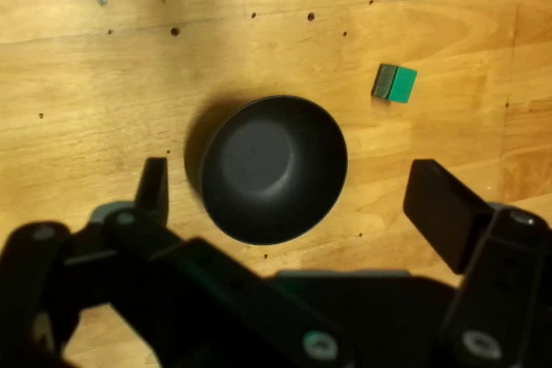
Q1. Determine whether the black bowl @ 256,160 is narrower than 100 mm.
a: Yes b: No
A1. b: No

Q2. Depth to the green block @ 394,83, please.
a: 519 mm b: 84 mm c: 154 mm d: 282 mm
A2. a: 519 mm

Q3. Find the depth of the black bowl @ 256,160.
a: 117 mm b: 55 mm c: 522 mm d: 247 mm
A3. c: 522 mm

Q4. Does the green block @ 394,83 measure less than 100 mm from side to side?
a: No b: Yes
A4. b: Yes

